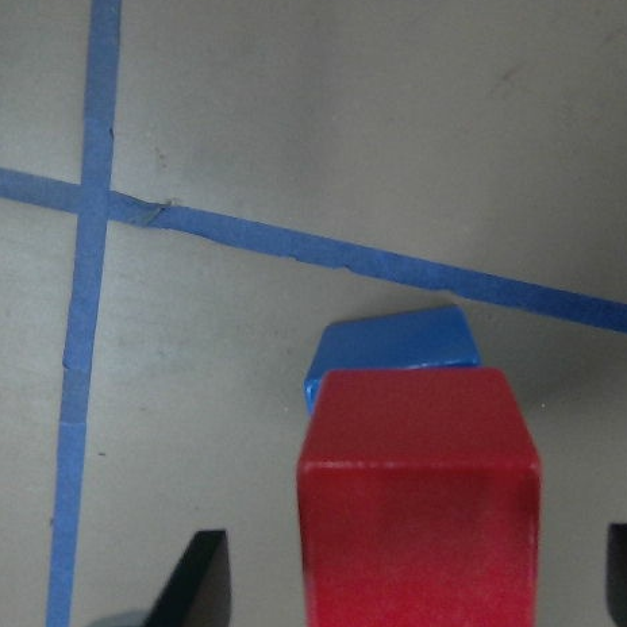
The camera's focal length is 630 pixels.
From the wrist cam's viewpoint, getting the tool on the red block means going up.
